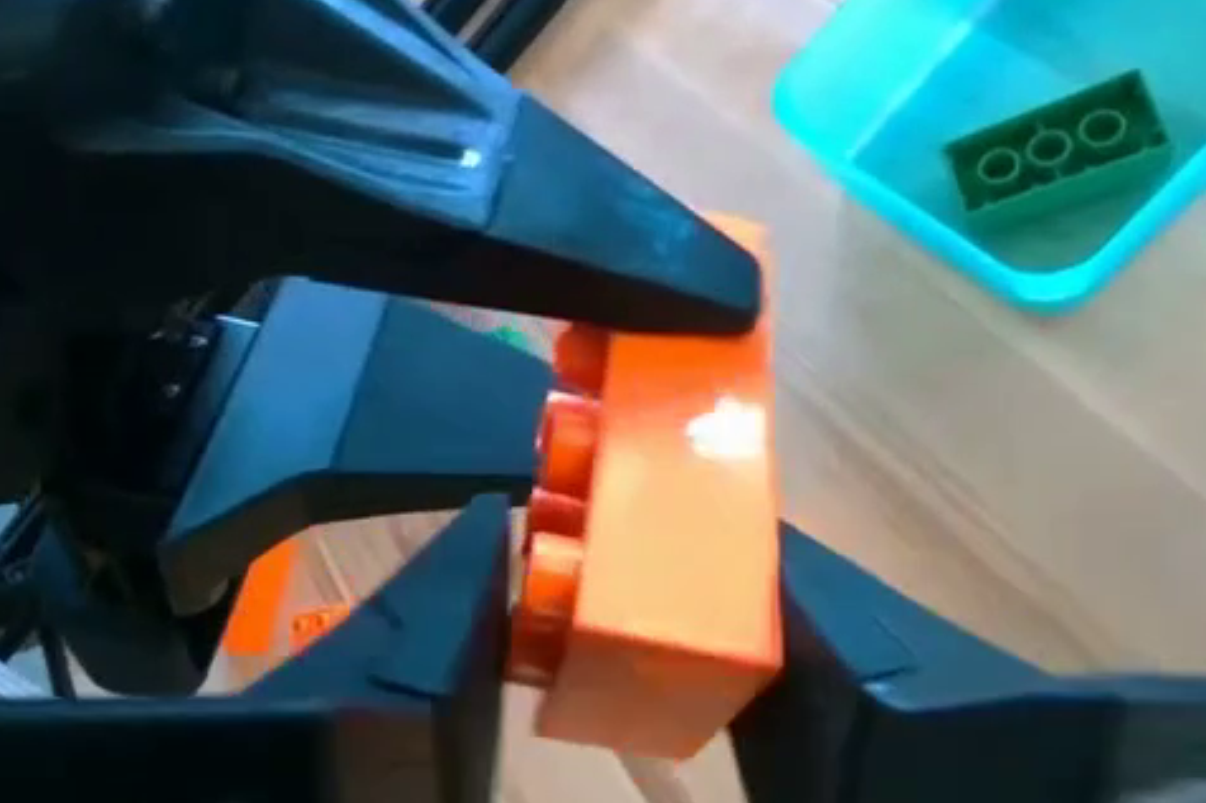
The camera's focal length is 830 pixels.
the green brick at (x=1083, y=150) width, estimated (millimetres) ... 39
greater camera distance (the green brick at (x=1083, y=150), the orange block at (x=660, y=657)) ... green brick
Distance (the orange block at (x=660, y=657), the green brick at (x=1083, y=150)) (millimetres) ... 301
